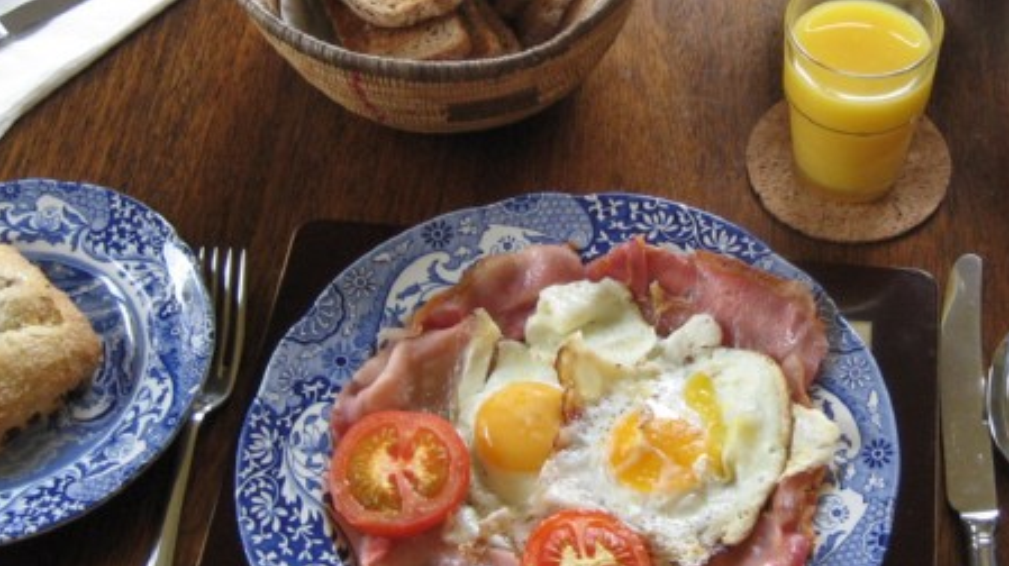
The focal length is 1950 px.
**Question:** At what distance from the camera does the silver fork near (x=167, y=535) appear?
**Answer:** About 0.775 meters.

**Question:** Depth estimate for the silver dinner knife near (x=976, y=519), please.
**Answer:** About 0.772 meters.

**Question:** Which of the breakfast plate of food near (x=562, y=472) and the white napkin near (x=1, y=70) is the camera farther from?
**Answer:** The white napkin.

